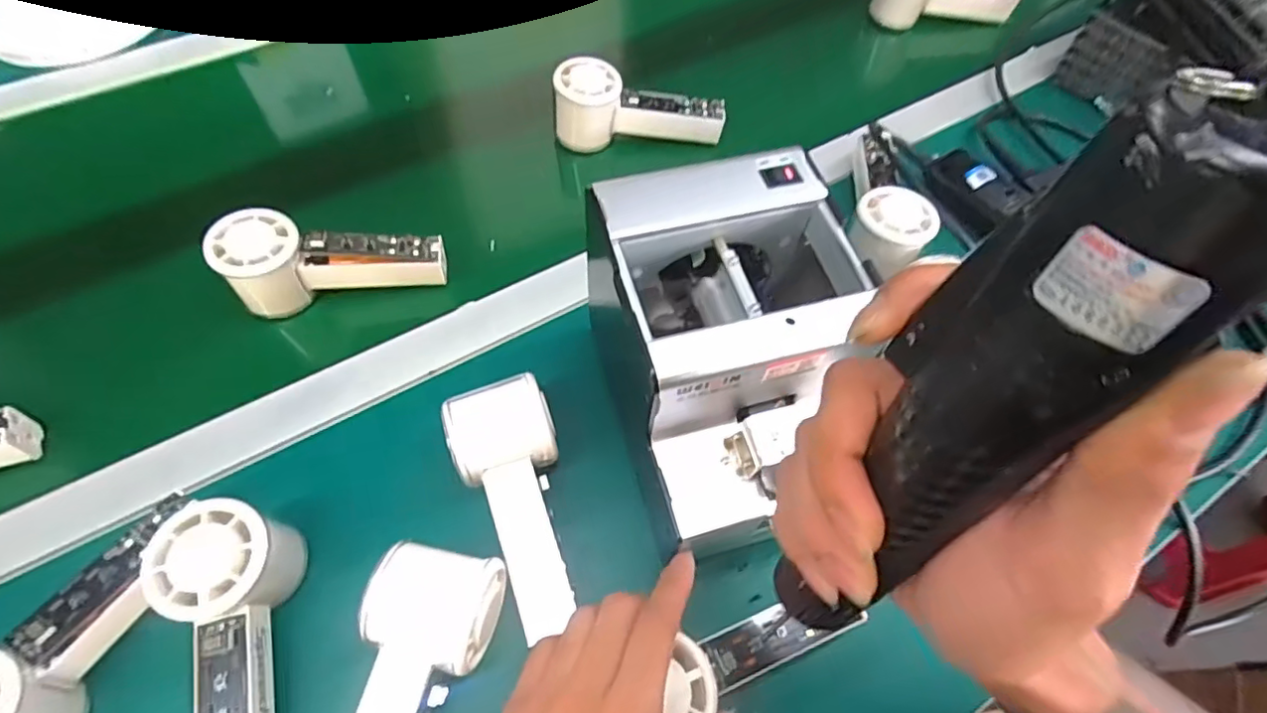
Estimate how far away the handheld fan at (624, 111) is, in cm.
53.2
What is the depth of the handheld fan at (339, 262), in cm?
43.5
